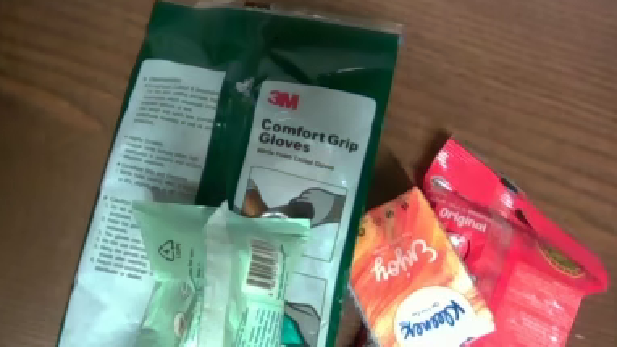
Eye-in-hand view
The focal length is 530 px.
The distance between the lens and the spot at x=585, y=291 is 272 millimeters.
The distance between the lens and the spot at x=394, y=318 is 242 millimeters.
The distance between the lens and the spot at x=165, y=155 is 266 millimeters.
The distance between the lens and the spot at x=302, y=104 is 273 millimeters.
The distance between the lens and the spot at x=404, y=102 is 323 millimeters.
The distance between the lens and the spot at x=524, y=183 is 328 millimeters.
